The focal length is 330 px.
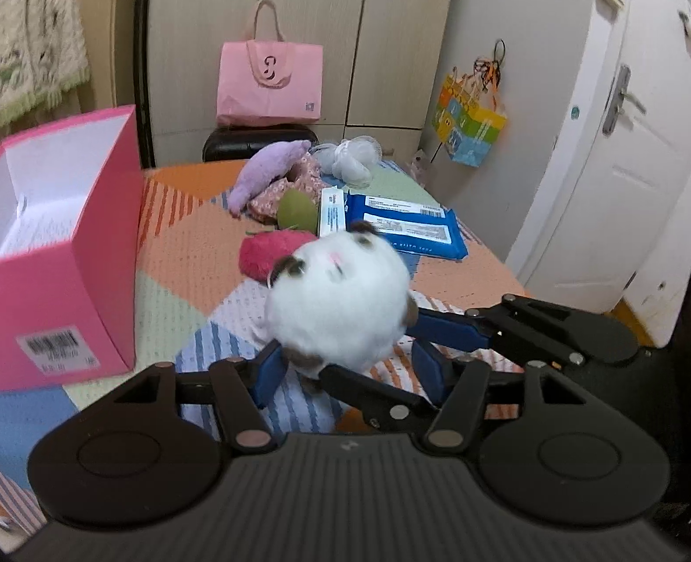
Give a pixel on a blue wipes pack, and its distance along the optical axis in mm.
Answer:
(410, 224), 328 mm

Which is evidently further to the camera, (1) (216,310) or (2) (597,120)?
(2) (597,120)

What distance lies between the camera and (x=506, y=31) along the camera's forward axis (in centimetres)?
68.5

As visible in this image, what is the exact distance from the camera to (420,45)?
0.95 meters

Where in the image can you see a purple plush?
[265,170]

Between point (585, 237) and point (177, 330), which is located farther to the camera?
point (585, 237)

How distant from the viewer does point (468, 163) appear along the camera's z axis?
2.958 feet

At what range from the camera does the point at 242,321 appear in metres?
0.23

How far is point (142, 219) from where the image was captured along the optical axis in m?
0.30

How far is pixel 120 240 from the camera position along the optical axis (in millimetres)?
202

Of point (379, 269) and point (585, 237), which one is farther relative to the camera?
point (585, 237)

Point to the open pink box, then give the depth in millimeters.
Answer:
[71,258], 111 millimeters

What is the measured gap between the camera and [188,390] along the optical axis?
0.09 metres

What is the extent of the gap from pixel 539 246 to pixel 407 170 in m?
0.60

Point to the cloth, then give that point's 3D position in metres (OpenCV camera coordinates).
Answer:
(184, 241), at (-0.154, -0.037, 0.287)

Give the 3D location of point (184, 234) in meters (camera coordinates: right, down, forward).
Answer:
(-0.158, -0.045, 0.294)

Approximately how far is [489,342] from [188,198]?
34.0 centimetres

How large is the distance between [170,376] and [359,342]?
0.265ft

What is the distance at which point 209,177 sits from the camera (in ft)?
1.26

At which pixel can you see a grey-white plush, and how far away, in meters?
(352, 160), 0.394 meters

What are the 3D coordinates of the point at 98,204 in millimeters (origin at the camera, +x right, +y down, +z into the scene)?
(-147, -44, 151)

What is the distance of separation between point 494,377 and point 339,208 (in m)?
0.22

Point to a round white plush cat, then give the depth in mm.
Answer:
(338, 303), 138 mm
